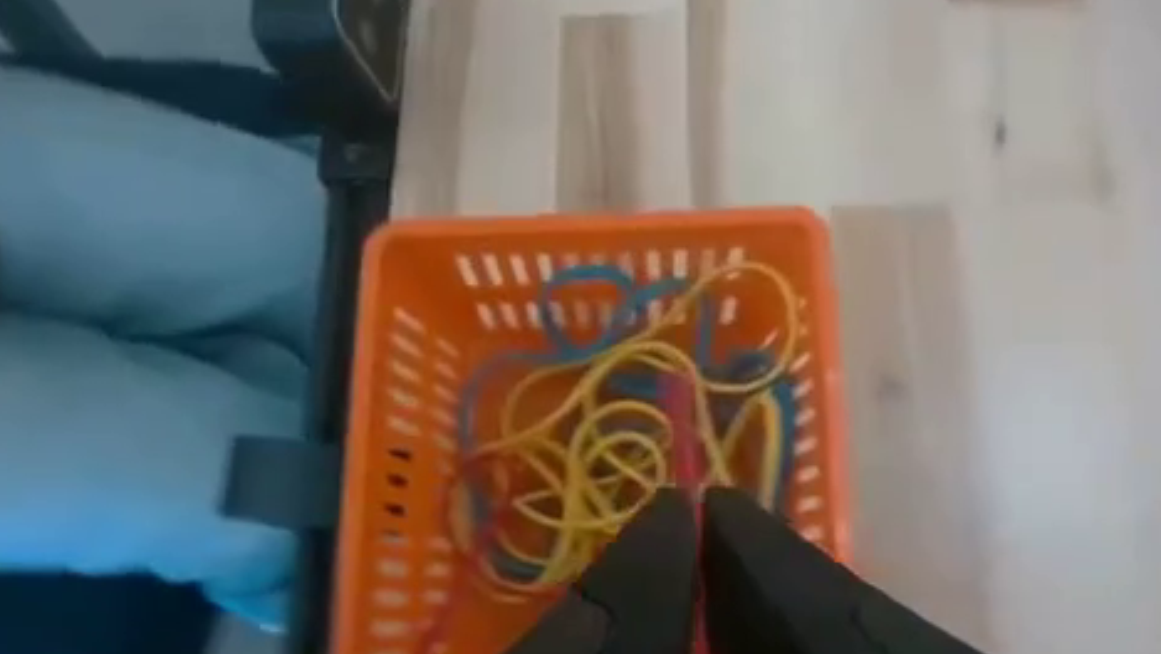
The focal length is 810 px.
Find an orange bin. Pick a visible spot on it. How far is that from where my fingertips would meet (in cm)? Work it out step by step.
Where the fingertips would meet: pixel (697, 518), depth ≈ 10.9 cm
Orange bin: pixel (580, 434), depth ≈ 22.5 cm
Ahead = object depth − fingertip depth = 22.5 − 10.9 = 11.6 cm
Right of the fingertips ≈ -2.1 cm
Down from the fingertips ≈ -0.4 cm
Distance = √(ahead² + right² + down²) = √(11.6² + (-2.1)² + (-0.4)²) = 11.8 cm
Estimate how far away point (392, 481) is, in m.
0.200
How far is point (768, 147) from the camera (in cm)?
26.0
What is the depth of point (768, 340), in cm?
21.4
